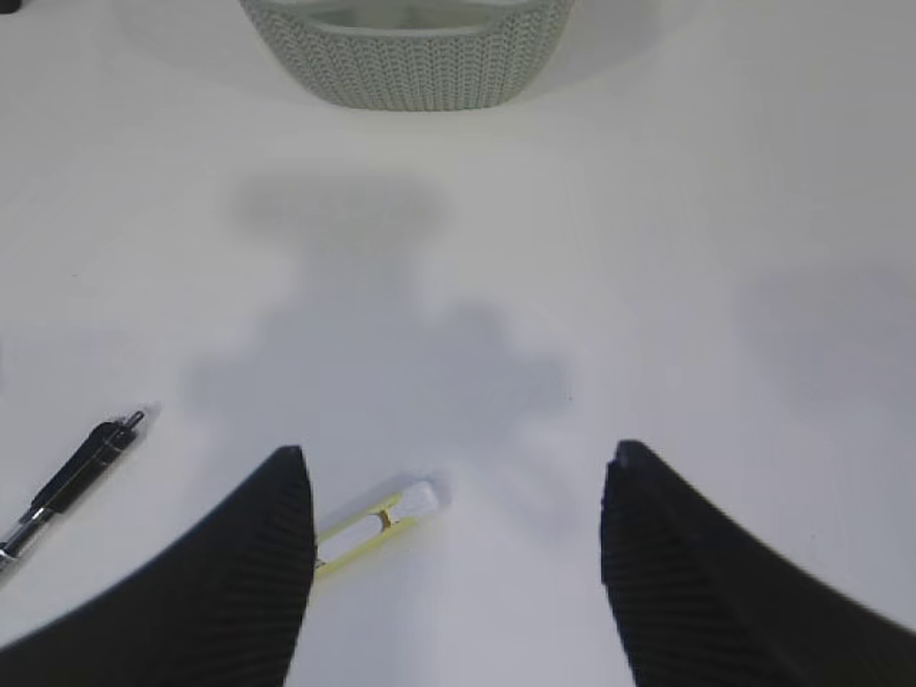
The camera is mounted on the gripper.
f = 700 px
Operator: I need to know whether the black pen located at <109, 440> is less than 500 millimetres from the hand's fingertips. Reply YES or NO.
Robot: YES
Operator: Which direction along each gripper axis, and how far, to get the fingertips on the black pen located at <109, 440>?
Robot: left 144 millimetres; down 100 millimetres; forward 157 millimetres
